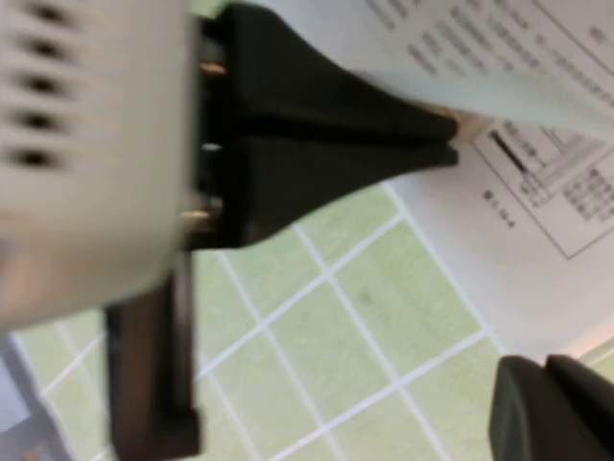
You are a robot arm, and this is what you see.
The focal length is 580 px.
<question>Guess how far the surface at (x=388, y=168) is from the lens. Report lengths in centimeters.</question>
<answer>16.0</answer>
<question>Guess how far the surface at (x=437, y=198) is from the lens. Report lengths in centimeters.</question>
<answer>18.9</answer>
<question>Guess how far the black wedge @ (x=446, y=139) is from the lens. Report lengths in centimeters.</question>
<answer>17.8</answer>
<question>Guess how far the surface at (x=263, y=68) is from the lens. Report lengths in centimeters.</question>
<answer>13.2</answer>
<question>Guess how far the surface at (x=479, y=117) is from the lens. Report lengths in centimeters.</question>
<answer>18.0</answer>
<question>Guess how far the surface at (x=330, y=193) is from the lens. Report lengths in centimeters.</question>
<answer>14.5</answer>
